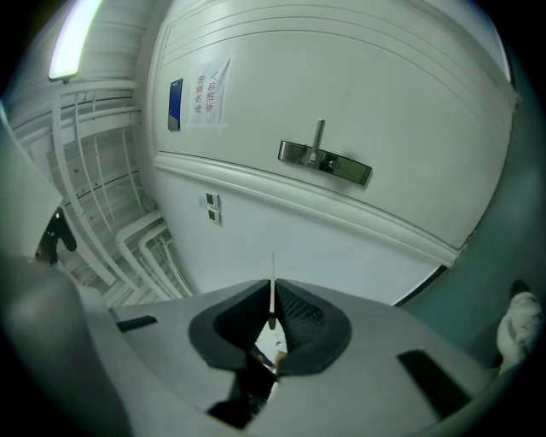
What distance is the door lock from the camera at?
about 404 millimetres
